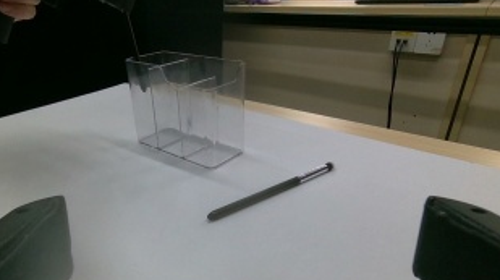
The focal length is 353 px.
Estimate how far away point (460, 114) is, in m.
1.268
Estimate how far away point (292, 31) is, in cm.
149.2
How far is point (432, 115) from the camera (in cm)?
132.0
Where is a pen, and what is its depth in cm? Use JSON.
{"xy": [269, 191], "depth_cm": 31.8}
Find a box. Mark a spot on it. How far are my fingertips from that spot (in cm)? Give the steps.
Where the fingertips would meet: at (237, 204), depth ≈ 11.2 cm
Box: at (186, 107), depth ≈ 35.1 cm
Forward = object depth − fingertip depth = 35.1 − 11.2 = 23.9 cm
Right of the fingertips ≈ -3.2 cm
Down from the fingertips ≈ -8.3 cm
Distance = √(forward² + right² + down²) = √(23.9² + (-3.2)² + (-8.3)²) = 25.5 cm
